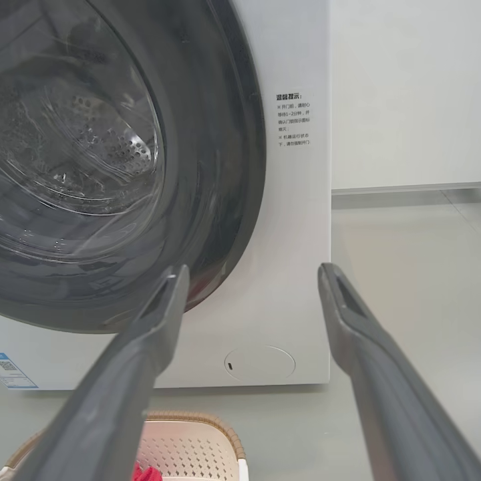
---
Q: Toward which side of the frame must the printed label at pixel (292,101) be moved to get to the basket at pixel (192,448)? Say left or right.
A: left
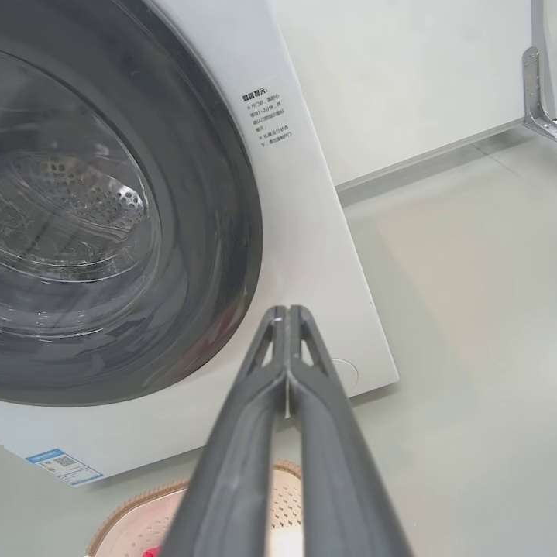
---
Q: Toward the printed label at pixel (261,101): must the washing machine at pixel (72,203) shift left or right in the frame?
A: right
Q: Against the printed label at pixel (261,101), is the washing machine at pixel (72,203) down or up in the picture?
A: down
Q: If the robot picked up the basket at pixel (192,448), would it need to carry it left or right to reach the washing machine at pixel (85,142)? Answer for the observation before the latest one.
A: left
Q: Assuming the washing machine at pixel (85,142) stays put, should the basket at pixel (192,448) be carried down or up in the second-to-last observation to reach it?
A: up
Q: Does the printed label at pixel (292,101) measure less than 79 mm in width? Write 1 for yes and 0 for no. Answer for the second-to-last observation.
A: 1
